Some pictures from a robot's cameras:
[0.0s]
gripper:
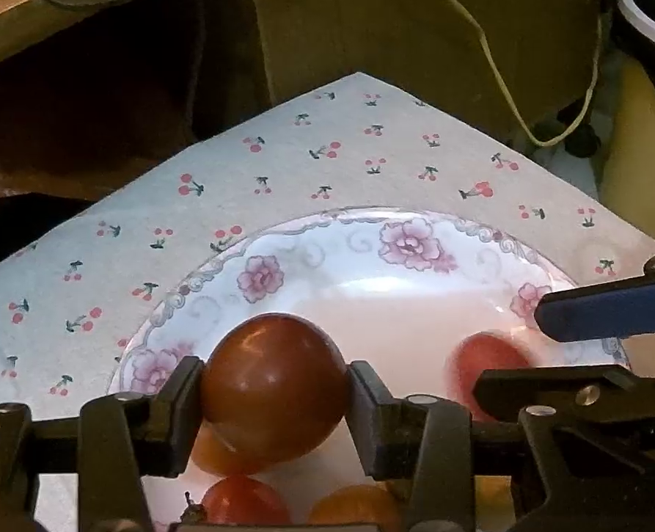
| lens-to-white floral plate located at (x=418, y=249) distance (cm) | 21.7 |
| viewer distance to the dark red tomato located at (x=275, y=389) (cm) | 13.0 |
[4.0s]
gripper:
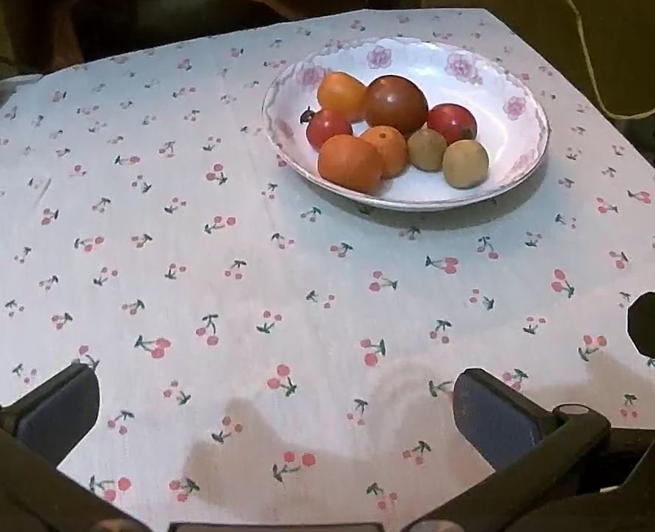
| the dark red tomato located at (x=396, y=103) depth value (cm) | 31.9 |
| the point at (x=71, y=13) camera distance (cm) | 43.7 |
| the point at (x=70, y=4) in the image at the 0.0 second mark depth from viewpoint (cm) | 19.2 |
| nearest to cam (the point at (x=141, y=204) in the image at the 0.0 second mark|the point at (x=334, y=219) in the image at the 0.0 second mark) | point at (x=334, y=219) in the image at the 0.0 second mark |
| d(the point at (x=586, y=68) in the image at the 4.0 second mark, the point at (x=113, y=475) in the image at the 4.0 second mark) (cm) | 61.6 |
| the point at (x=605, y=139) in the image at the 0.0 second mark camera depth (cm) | 67.0 |
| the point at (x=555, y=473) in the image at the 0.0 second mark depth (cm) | 7.4 |
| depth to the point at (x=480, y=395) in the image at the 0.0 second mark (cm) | 15.9 |
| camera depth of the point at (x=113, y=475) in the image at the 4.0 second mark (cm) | 20.9 |
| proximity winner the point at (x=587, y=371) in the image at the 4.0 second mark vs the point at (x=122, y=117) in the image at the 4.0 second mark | point at (x=587, y=371) in the image at the 4.0 second mark |
